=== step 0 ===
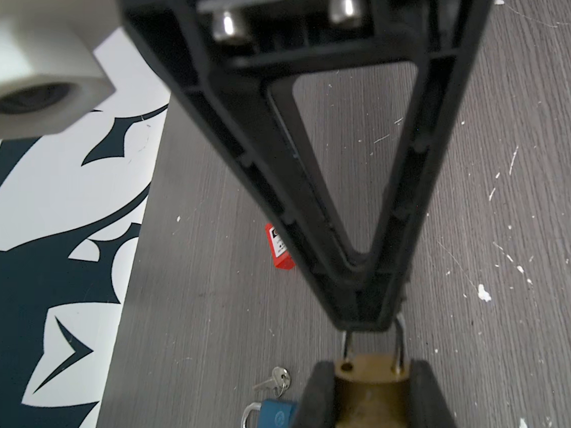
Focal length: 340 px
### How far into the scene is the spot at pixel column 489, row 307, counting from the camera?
20.2 centimetres

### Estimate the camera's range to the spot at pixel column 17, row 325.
54.2 centimetres

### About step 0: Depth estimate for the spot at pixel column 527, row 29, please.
21.8 centimetres

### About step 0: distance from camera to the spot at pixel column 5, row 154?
56.4 centimetres

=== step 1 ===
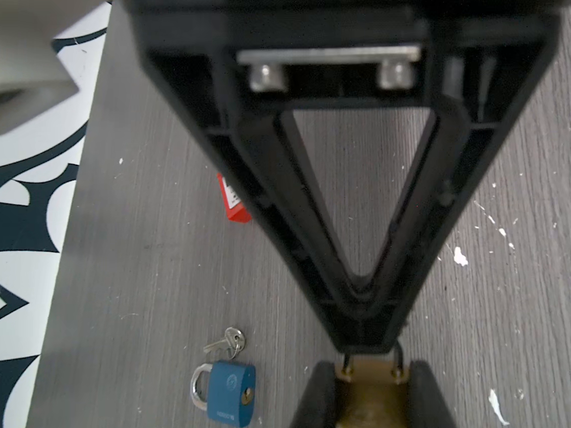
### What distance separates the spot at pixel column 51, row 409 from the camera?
47.2 centimetres

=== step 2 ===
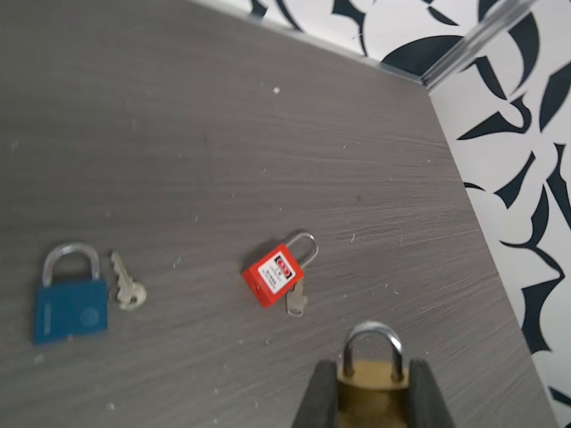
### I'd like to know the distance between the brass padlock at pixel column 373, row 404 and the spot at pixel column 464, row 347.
46.9 centimetres

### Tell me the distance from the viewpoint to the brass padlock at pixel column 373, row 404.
7.6 centimetres

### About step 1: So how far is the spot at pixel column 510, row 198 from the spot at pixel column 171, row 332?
31.4 centimetres

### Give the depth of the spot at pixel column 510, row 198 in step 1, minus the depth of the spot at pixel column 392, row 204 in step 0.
10.6 centimetres

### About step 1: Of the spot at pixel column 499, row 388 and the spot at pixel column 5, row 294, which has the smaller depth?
The spot at pixel column 499, row 388

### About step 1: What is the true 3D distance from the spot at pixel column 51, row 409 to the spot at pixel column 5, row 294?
15.5 centimetres

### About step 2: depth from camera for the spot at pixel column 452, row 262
51.3 centimetres

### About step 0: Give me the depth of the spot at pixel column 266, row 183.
7.8 centimetres

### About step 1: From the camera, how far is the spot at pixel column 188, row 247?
36.3 centimetres

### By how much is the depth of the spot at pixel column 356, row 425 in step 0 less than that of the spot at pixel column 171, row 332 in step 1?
26.6 centimetres

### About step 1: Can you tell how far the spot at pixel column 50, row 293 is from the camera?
56.5 centimetres

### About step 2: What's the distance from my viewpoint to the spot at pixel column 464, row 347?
45.4 centimetres

